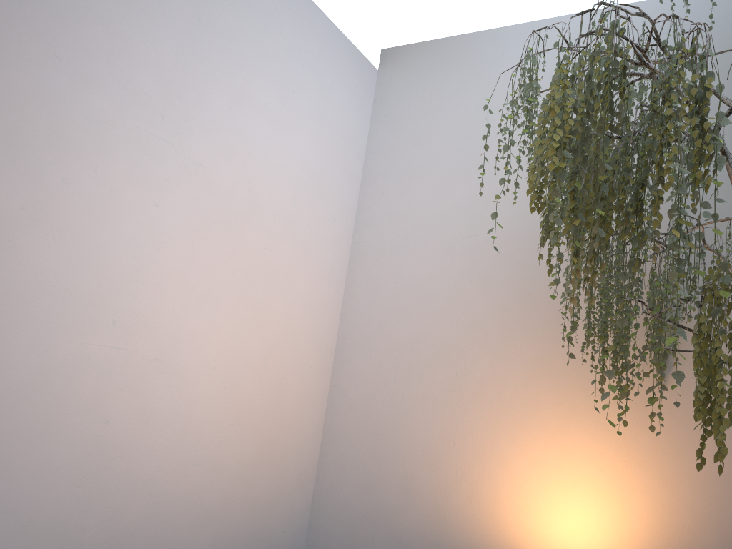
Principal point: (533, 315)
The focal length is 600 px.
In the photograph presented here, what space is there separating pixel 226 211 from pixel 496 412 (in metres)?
1.63

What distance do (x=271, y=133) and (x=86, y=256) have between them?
3.80 ft

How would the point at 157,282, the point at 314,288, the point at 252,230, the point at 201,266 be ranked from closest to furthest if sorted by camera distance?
the point at 157,282 < the point at 201,266 < the point at 252,230 < the point at 314,288

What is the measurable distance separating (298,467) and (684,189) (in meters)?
2.70

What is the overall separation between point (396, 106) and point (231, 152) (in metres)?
1.26

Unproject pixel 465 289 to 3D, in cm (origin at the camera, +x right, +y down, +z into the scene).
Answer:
(-39, -15, 336)

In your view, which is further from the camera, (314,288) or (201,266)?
(314,288)

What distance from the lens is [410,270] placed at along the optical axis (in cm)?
351

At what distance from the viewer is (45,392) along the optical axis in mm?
2084

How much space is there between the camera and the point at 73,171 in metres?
2.17

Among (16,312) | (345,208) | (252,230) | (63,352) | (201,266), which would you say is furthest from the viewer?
(345,208)

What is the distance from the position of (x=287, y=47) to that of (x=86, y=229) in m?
1.49

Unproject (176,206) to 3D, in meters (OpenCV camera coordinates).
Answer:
(-1.54, -0.46, 2.56)

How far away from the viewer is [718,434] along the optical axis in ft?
4.71

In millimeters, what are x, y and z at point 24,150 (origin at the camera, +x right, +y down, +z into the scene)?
(-1727, -554, 2020)

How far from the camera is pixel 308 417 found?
3341 mm

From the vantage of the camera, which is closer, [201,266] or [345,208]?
[201,266]

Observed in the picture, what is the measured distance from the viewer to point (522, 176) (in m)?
3.40

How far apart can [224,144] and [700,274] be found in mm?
2321

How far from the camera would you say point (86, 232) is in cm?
221

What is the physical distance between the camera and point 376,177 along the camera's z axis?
3.75 meters

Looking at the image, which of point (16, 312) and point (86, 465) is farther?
point (86, 465)

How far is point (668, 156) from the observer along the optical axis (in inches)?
58.2
